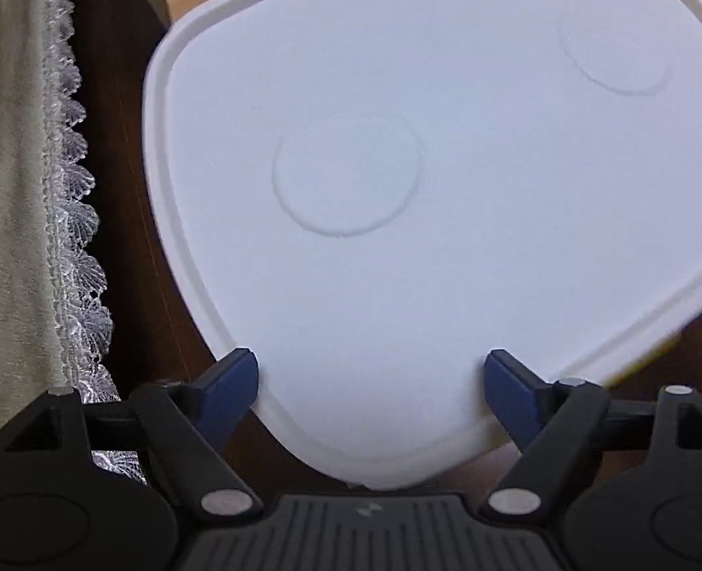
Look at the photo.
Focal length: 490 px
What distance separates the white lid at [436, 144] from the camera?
18.0 cm.

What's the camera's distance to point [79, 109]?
44.2 cm.

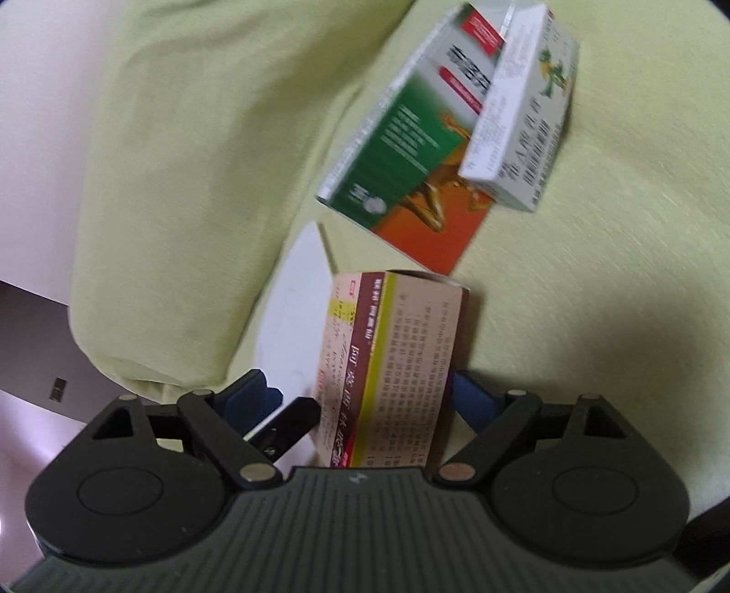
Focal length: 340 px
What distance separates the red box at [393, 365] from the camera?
11.9 cm.

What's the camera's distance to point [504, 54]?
12.9 cm.

